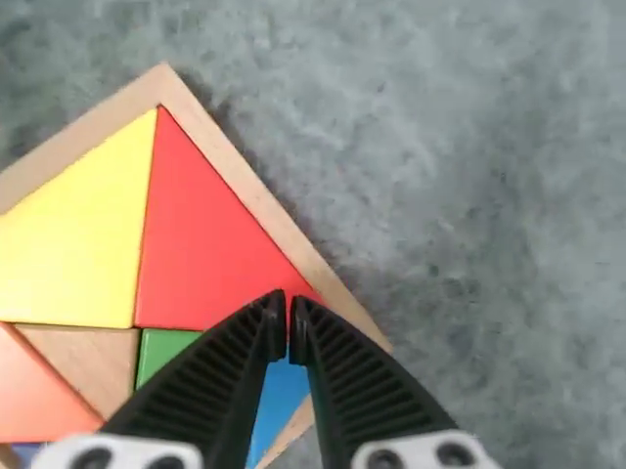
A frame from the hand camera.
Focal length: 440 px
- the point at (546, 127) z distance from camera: 176 mm
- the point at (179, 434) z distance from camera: 79 mm
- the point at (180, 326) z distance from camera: 140 mm
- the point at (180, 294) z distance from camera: 141 mm
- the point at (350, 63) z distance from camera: 165 mm
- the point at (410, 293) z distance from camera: 166 mm
